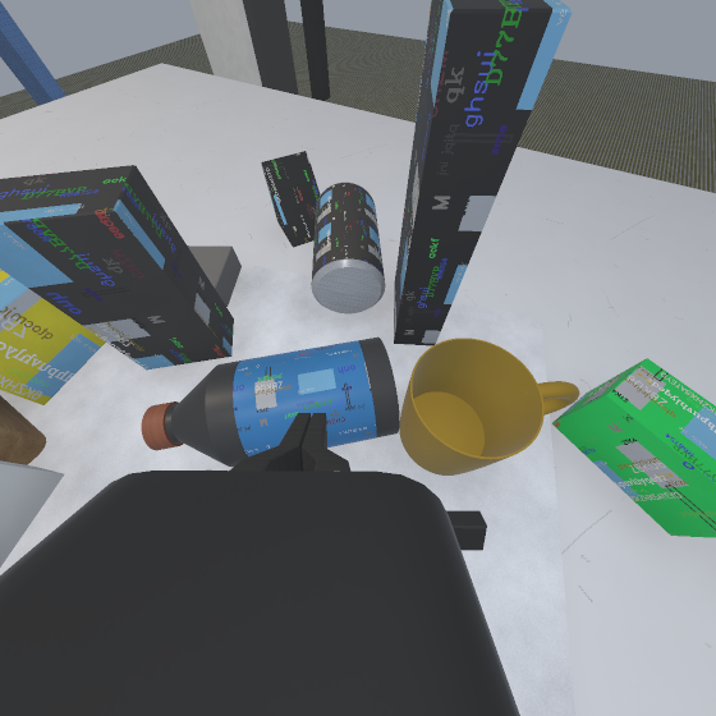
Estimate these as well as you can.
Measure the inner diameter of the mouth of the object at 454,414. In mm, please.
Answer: 68 millimeters
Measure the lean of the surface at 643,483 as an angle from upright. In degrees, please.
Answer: 0°
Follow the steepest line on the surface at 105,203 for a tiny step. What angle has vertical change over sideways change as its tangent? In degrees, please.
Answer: 1°
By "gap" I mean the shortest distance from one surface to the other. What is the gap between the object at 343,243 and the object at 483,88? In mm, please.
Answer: 11 millimeters
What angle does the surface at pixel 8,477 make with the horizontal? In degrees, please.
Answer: 90°
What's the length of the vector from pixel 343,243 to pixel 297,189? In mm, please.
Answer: 143 millimeters
